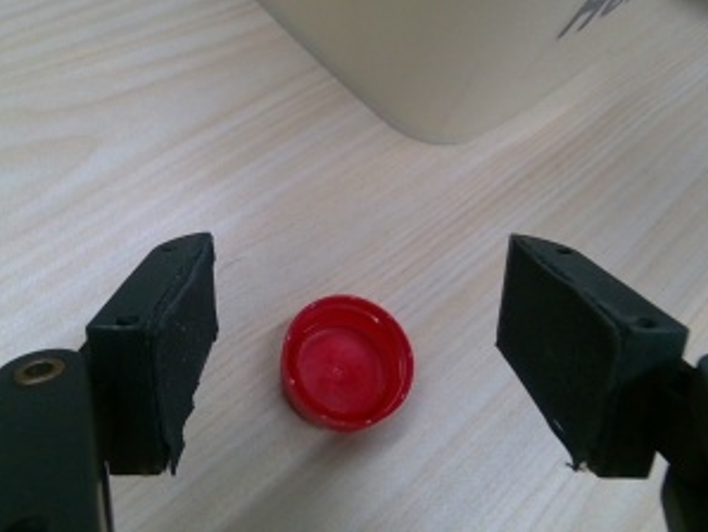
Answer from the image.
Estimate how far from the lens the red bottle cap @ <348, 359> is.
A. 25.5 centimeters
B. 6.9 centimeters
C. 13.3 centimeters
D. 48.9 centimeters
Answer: C
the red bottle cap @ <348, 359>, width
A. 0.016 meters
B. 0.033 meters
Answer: B
